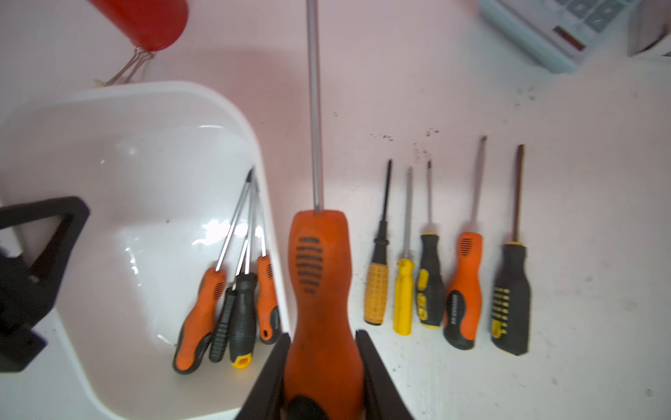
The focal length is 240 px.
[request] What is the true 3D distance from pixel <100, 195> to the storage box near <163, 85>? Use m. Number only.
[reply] 0.125
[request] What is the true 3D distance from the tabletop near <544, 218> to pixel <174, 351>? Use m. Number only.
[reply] 0.409
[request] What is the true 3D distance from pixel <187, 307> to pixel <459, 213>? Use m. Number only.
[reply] 0.305
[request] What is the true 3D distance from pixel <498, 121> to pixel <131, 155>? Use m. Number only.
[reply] 0.367
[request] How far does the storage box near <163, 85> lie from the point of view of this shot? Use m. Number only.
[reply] 0.151
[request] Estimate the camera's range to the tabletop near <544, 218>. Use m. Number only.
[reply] 0.242
